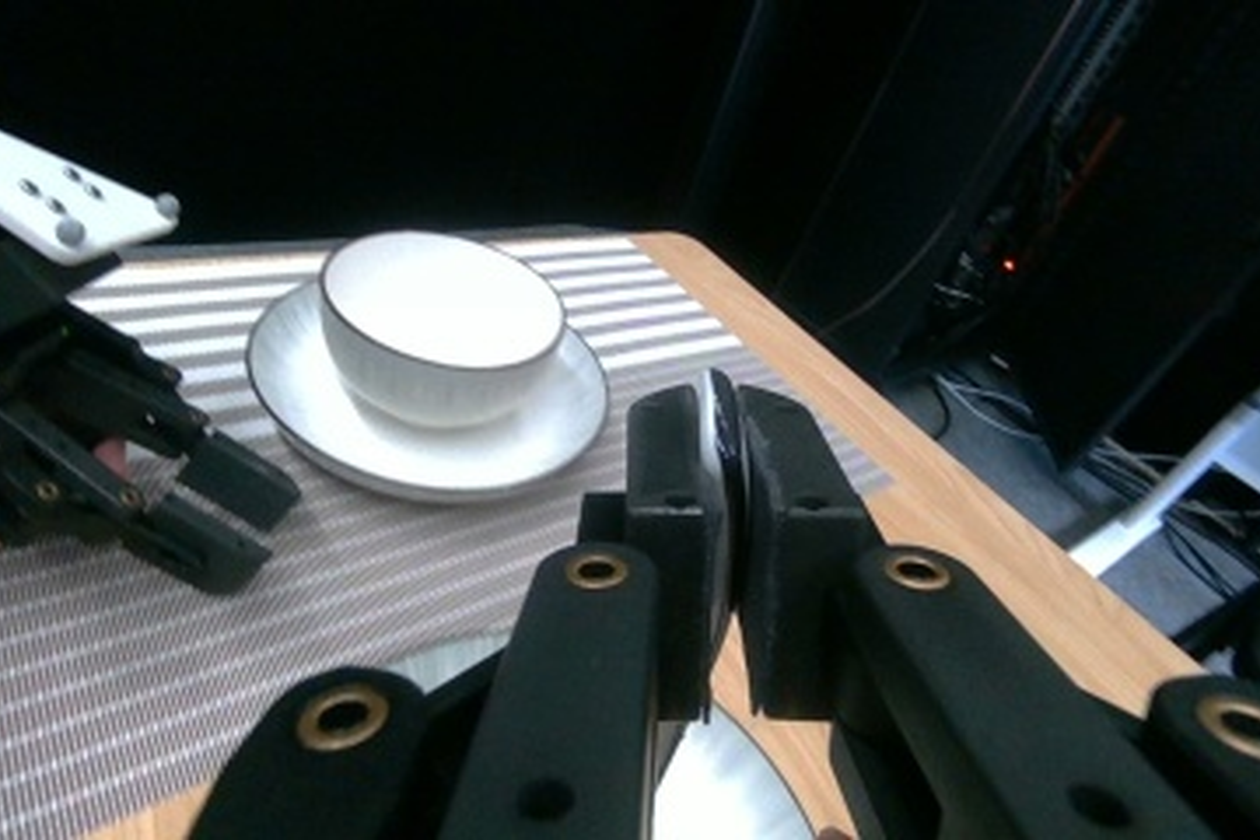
- Is the bowl @ (442, 316) over 24cm wide?
= No
- vertically in the picture, does the bowl @ (442, 316) go down or up to reach the plate @ (428, 463)?
= down
- camera fixed. does the plate @ (428, 463) move left or right to get centred horizontally?
= right
